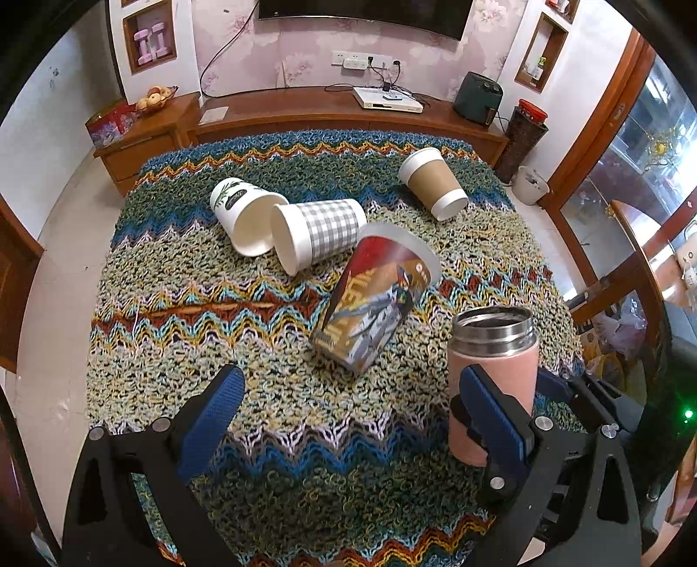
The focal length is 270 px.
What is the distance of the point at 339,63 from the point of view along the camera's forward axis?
106.4cm

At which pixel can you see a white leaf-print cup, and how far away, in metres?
(244,218), 0.234 metres

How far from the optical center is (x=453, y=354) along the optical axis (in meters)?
0.150

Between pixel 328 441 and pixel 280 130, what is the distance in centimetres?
123.4

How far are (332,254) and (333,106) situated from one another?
1.156 metres

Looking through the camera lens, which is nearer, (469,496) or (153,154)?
(469,496)

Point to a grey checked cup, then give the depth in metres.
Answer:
[318,231], 0.237 metres

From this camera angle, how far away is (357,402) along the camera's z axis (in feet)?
0.746

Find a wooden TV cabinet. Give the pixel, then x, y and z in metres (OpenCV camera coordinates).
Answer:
(340, 114), at (-0.042, -0.800, 1.020)

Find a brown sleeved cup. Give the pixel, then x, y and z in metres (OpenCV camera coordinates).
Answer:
(436, 183), at (0.108, -0.134, 0.303)

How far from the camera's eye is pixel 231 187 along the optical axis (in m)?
0.253

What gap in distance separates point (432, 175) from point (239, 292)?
0.266m

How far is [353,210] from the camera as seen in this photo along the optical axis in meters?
0.259

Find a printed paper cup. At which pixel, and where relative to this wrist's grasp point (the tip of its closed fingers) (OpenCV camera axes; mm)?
(375, 301), offset (20, -27, 72)

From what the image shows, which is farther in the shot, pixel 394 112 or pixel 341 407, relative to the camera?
pixel 394 112

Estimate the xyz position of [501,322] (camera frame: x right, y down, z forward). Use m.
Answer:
(0.091, 0.019, 0.143)

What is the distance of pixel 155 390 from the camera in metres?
0.203

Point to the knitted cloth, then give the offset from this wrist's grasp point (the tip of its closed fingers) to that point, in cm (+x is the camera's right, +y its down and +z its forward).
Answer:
(262,314), offset (-8.7, -1.2, 12.5)

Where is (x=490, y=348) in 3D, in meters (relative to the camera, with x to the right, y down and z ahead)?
(0.079, 0.032, 0.134)

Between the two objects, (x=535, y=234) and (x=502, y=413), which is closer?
(x=502, y=413)

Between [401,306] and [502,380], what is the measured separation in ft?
0.333

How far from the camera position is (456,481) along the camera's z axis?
19.8 cm

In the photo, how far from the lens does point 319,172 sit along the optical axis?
0.357 meters
